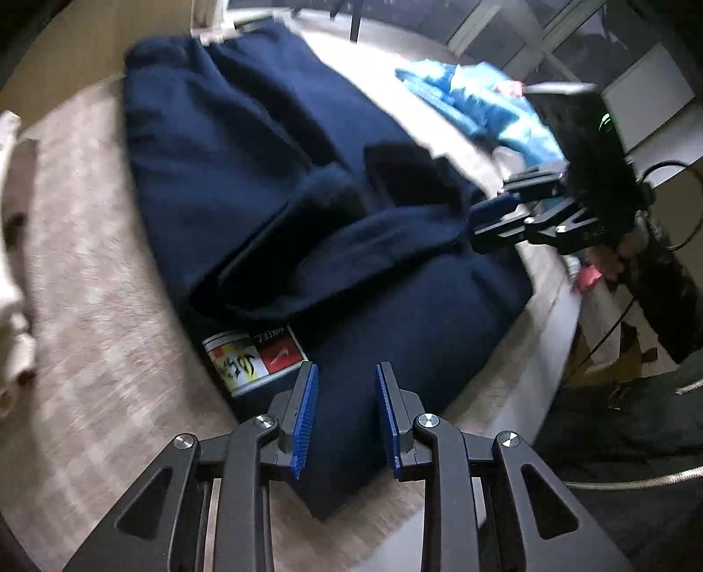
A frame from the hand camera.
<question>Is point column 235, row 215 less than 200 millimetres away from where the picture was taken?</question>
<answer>Yep</answer>
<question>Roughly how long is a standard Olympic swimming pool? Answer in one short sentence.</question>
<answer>An Olympic swimming pool is 50 metres long.</answer>
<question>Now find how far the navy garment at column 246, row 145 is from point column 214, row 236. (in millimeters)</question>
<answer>Around 74 millimetres</answer>
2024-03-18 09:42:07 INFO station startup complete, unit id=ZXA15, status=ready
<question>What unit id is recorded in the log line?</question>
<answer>The unit id is ZXA15.</answer>
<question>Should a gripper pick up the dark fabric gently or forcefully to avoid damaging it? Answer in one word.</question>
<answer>Gently</answer>
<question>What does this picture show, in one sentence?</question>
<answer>A dark navy piece of clothing lies partly folded on a light tan surface, with one gripper's jaws in the foreground and another gripper reaching in from the right.</answer>
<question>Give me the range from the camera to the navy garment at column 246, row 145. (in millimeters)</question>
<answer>Around 155 millimetres</answer>
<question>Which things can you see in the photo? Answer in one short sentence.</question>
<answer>I can see a navy garment with a colourful label, two grippers, a shiny blue item and a light tan surface.</answer>
